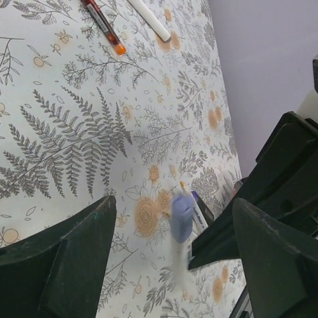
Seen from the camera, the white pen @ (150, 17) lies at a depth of 0.370 m.
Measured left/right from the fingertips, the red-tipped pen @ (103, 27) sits 0.077 m to the left.
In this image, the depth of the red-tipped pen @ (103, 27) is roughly 0.290 m.
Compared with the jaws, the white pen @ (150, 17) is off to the left.
